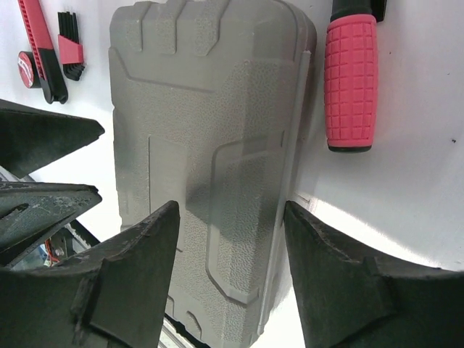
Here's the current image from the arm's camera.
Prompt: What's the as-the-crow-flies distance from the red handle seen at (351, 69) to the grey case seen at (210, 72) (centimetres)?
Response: 6.0 centimetres

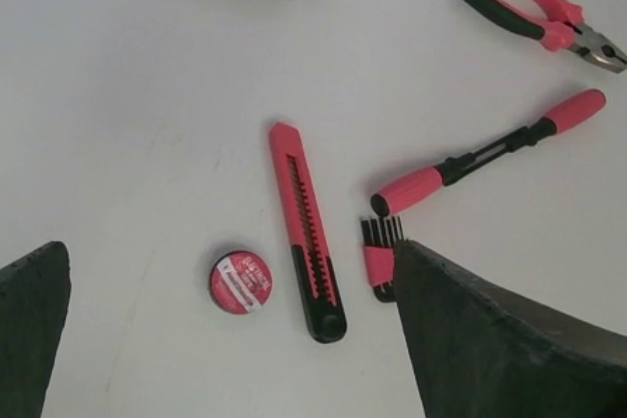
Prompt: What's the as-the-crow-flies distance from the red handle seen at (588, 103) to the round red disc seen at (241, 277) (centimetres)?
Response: 32.0 centimetres

